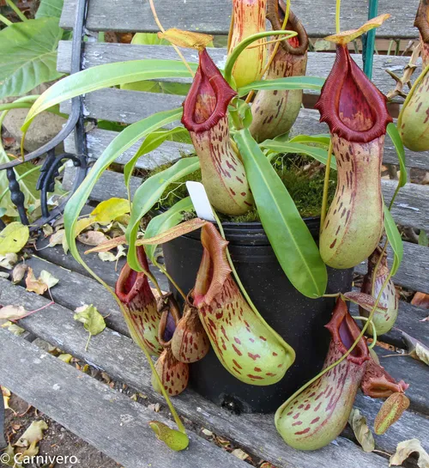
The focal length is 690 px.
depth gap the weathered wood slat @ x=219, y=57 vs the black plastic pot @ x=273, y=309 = 34.2 centimeters
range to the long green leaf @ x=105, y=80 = 61.0 centimeters
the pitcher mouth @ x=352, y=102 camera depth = 55.7 centimeters
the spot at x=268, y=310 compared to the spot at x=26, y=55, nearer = the spot at x=268, y=310
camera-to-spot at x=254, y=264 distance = 64.1 centimeters
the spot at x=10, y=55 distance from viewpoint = 132.8 centimeters
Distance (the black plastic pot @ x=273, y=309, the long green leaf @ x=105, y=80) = 26.2 centimeters
